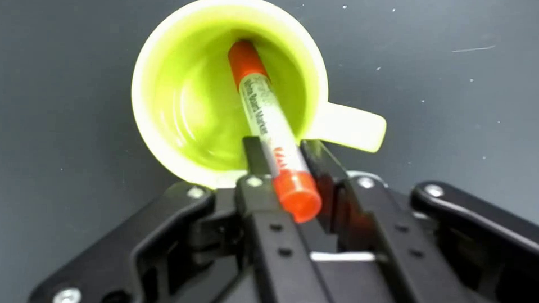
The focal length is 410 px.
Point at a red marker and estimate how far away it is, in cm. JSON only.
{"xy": [294, 185], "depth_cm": 13.5}
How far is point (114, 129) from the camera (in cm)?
28.5
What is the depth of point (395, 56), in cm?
26.2
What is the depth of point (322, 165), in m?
0.145
